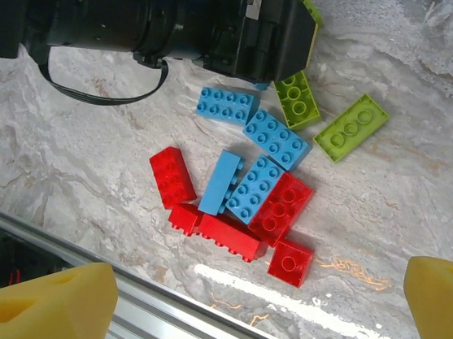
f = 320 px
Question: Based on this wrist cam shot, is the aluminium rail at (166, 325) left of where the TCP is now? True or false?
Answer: True

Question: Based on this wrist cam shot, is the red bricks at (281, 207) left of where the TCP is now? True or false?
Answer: False

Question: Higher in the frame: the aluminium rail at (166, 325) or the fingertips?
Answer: The fingertips

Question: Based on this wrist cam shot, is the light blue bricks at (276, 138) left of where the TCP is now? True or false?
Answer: False

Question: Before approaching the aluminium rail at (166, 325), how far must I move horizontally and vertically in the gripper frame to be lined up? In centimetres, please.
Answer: left: 9.9, down: 24.4

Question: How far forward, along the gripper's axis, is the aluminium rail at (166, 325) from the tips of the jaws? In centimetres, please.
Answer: 16.3

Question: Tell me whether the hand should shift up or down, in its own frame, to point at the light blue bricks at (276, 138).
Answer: down

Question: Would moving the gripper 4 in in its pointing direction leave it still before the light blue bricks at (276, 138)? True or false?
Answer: True

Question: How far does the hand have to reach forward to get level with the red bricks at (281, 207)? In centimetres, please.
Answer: 17.7

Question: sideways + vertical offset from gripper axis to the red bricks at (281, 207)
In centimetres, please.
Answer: right: 2.3, down: 9.9

